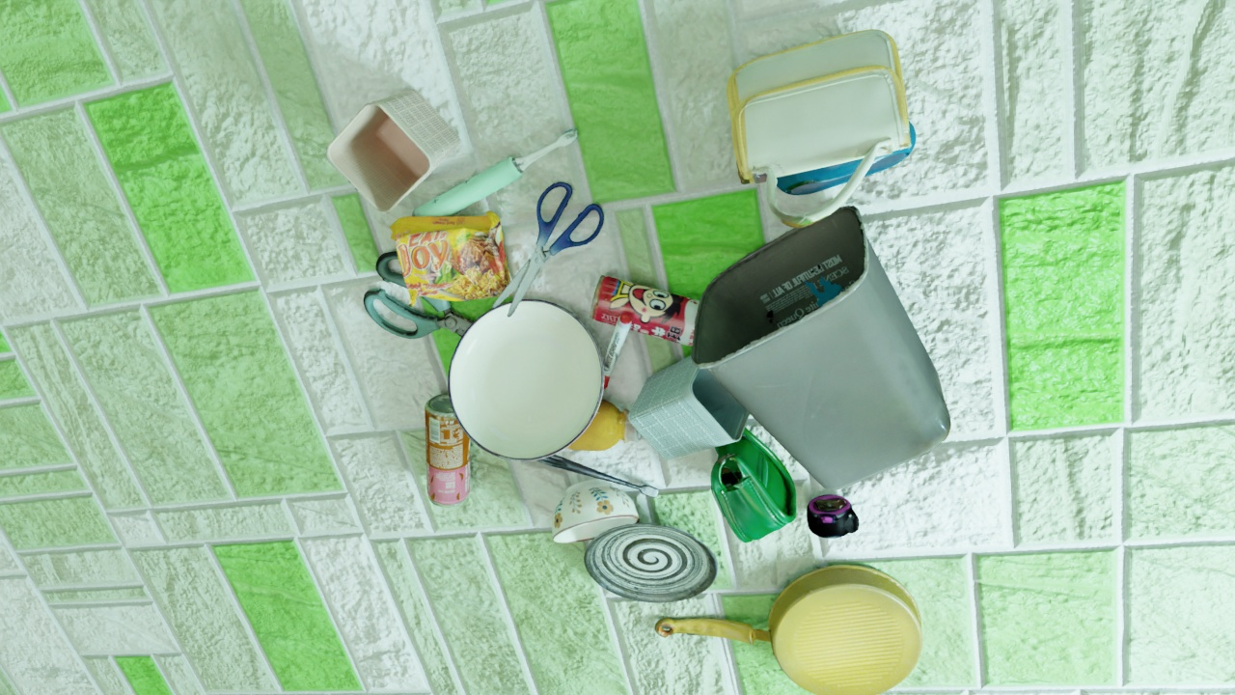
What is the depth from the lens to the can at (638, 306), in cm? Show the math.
Opposite edges: (594, 296), (695, 323)
Real span parallel to the image plane ≈ 12.0 cm
Span in pixels = sqrt((695 - 594)^2 + (323 - 296)^2) = 105 px
Focal length ≈ 890 px
Distance = focal length * real span / span in pixels = 890 * 12.0 / 105 = 101.7 cm
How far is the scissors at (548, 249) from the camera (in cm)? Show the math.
Opposite edges: (572, 192), (493, 305)
Real span parallel to the image plane ≈ 15.8 cm
Span in pixels = sqrt((572 - 493)^2 + (305 - 192)^2) = 138 px
Distance = focal length * real span / span in pixels = 890 * 15.8 / 138 = 101.9 cm
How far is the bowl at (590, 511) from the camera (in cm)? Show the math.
Opposite edges: (553, 537), (636, 506)
Real span parallel to the image plane ≈ 11.5 cm
Span in pixels = sqrt((636 - 553)^2 + (537 - 506)^2) = 89 px
Distance = focal length * real span / span in pixels = 890 * 11.5 / 89 = 115.0 cm
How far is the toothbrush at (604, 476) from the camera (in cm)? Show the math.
Opposite edges: (541, 458), (659, 493)
Real span parallel to the image plane ≈ 15.5 cm
Span in pixels = sqrt((659 - 541)^2 + (493 - 458)^2) = 123 px
Distance = focal length * real span / span in pixels = 890 * 15.5 / 123 = 112.2 cm
